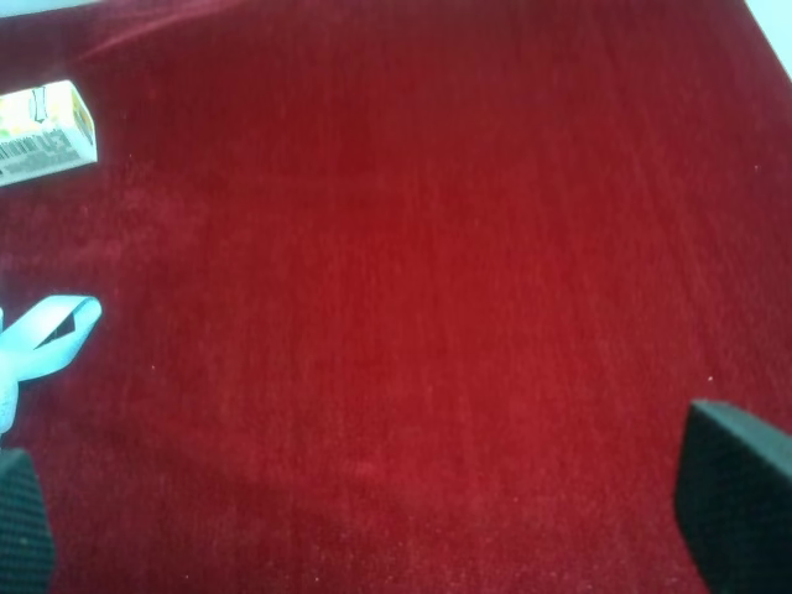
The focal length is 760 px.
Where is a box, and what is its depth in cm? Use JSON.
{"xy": [47, 133], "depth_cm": 45.5}
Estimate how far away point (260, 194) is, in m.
0.468
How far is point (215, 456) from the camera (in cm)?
38.1
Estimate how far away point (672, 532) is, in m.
0.347
